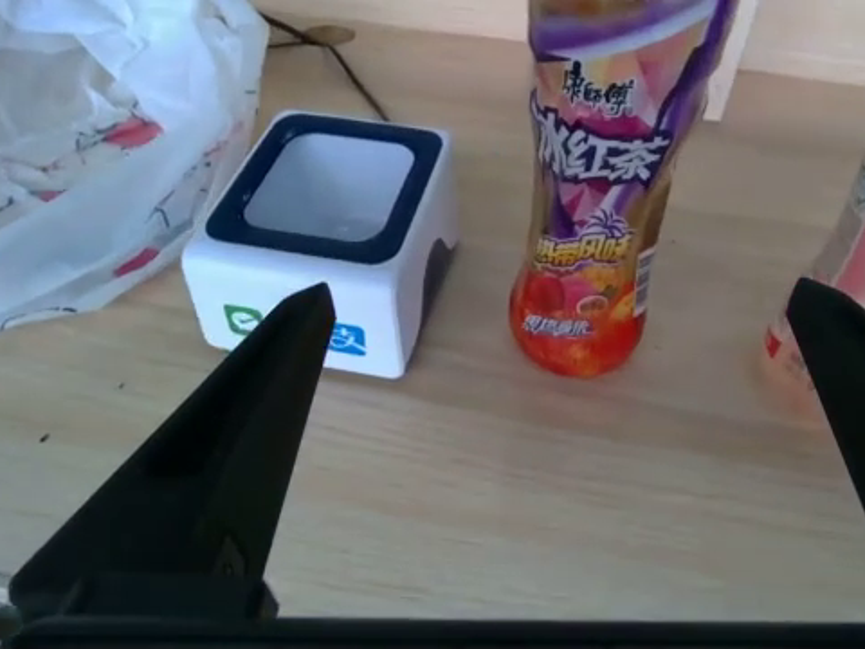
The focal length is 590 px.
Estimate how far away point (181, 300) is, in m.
0.305
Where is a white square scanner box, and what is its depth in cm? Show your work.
Location: (334, 213)
Edges: (208, 218), (449, 260)
Apparent size = √((449 - 208)² + (260 - 218)²) = 245 px
Real size ≈ 11.3 cm
Distance = focal length × real size / apparent size = 590 × 11.3 / 245 = 27.2 cm
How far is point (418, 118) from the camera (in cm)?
44.3
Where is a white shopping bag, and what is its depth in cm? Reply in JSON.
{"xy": [105, 87], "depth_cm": 42.1}
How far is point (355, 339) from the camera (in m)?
0.259
